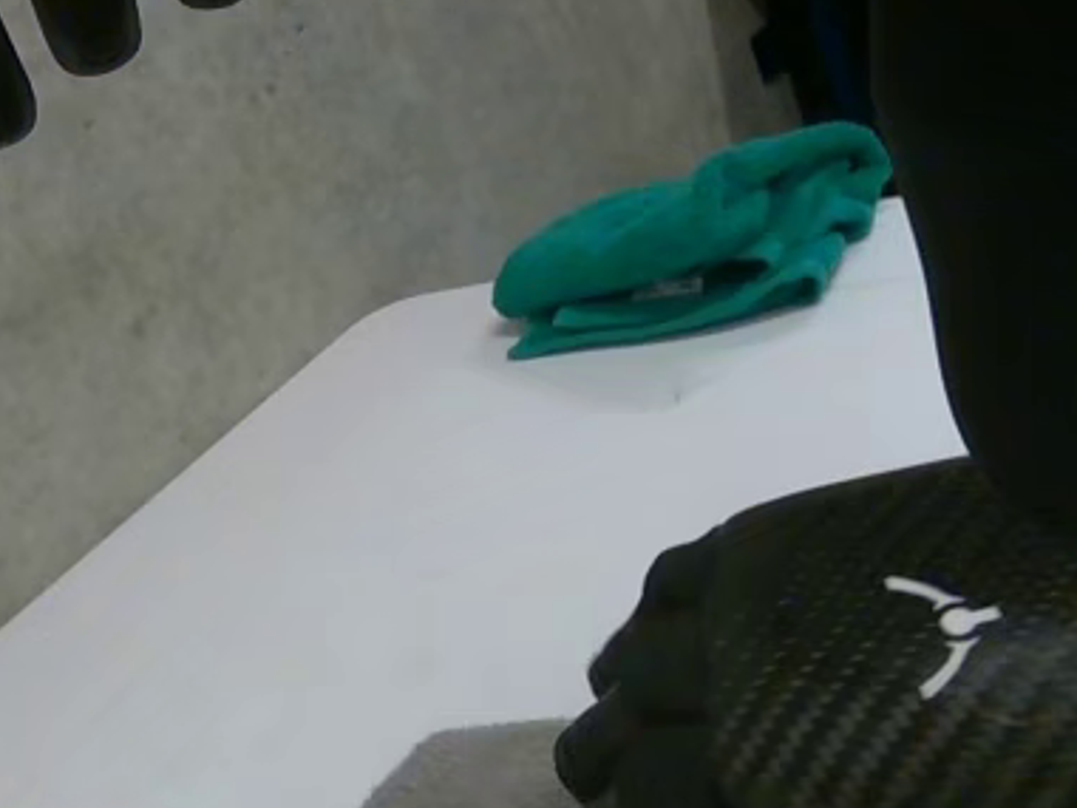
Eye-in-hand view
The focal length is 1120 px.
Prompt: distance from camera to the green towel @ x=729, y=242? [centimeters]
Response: Close to 61.2 centimeters.

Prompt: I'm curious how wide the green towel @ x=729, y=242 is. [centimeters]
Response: Somewhere near 8.6 centimeters.

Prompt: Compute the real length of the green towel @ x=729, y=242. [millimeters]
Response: Approximately 246 millimeters.

